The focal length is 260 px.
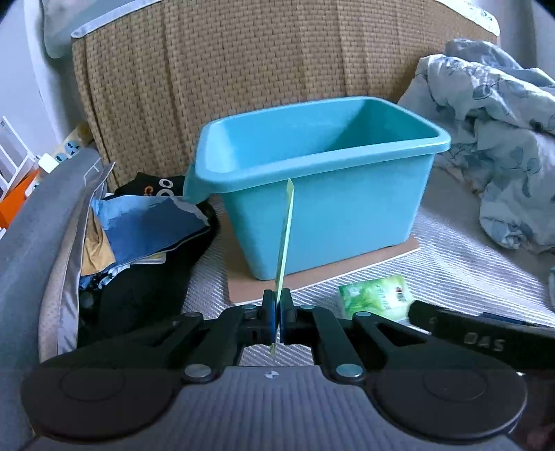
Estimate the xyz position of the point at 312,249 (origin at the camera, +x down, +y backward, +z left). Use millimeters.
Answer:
(18, -277, -40)

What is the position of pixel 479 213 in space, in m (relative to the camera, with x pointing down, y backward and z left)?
(-0.031, -0.314, -0.322)

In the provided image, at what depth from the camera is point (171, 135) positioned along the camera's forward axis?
0.437m

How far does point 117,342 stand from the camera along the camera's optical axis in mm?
64

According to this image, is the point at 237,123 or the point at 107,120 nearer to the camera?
the point at 237,123

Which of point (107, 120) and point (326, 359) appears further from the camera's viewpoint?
point (107, 120)

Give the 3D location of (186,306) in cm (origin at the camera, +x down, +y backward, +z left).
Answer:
(8.8, -28.8, 10.5)

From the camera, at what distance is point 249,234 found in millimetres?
243

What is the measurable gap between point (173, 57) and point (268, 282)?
411mm

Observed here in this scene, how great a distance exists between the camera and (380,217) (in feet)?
0.865

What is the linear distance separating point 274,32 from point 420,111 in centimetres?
30.0

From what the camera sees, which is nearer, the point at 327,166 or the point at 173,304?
the point at 327,166

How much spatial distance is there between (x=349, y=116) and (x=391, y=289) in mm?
244

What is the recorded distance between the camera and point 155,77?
372 millimetres

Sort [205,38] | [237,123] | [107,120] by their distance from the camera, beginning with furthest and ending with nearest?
[107,120] → [205,38] → [237,123]

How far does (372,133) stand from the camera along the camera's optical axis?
0.339 metres

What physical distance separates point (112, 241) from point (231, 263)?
0.527ft

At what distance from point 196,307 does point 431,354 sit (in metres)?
0.267

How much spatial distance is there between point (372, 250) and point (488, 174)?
270 mm

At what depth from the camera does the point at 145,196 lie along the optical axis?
1.197 ft

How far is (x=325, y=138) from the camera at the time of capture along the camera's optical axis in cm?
34.9

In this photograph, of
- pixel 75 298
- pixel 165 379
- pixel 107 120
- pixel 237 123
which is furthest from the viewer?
pixel 107 120

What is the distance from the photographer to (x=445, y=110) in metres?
0.344
